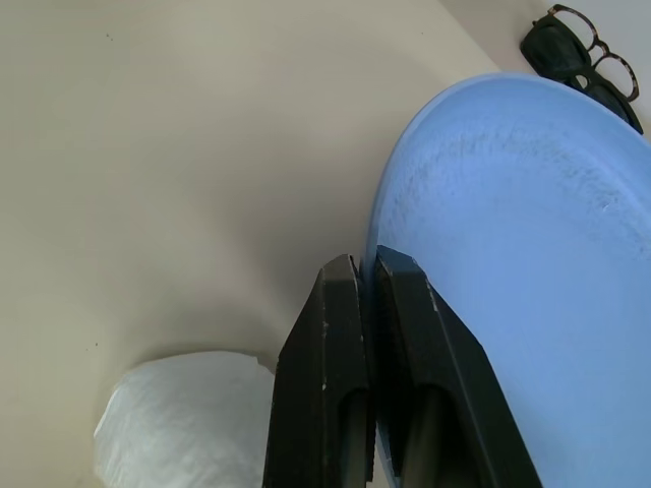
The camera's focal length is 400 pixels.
**Question:** Could you tell me how far apart the spot at pixel (468, 360) and the spot at pixel (416, 308) really are? Roughly is fine. Tell me briefly.
**Answer:** Roughly 0.01 m.

**Question:** Tell me: the spot at pixel (450, 198) or the spot at pixel (626, 261), which is nearer the camera? Tell me briefly.
**Answer:** That's the spot at pixel (450, 198).

**Question:** what depth is the spot at pixel (338, 329) at
Roughly is fine. Tell me briefly.
**Answer:** 0.07 m, roughly.

**Question:** Say whether the spot at pixel (559, 355) is located less than 0.3 m from the camera that shot this. Yes or no?
**Answer:** Yes.

**Question:** Distance from camera to the spot at pixel (143, 275) minus distance to the spot at pixel (416, 308): what is it? Roughly is fine. Tell me briefly.
**Answer:** The spot at pixel (143, 275) is 0.07 m farther back.

**Question:** Can you tell if the spot at pixel (468, 360) is more than 0.03 m away from the camera? Yes or no?
**Answer:** Yes.

**Question:** How far would I have to move to get from the spot at pixel (559, 355) to the spot at pixel (338, 329) in a straight line? Roughly is fine. Tell me briefly.
**Answer:** I get 0.11 m.

